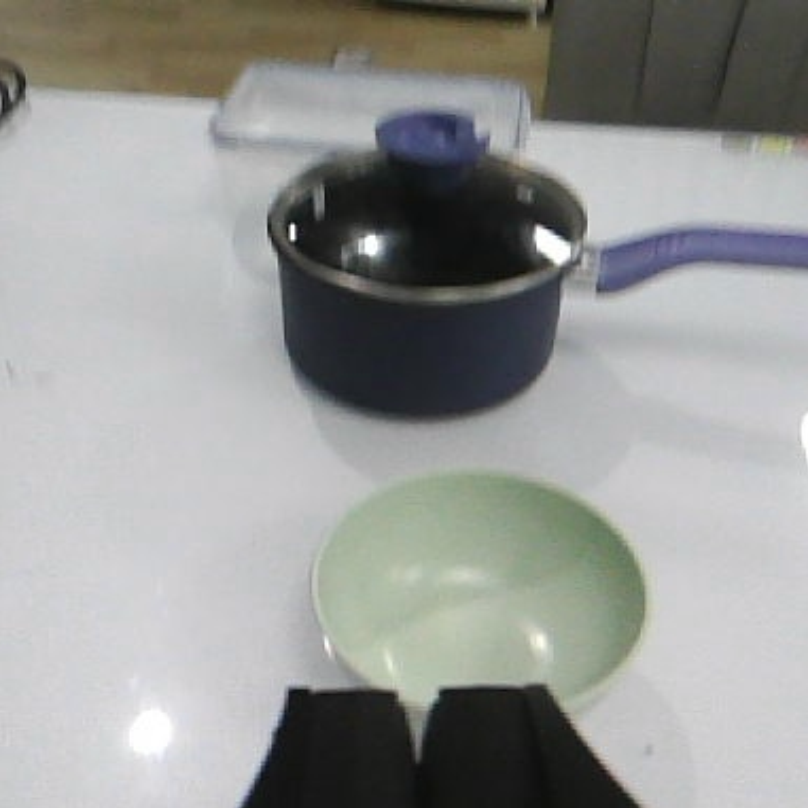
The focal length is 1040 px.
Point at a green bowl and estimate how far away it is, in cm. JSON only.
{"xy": [454, 577], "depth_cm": 47.8}
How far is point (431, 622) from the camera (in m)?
0.466
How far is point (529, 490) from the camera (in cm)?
46.1
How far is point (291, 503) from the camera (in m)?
0.526
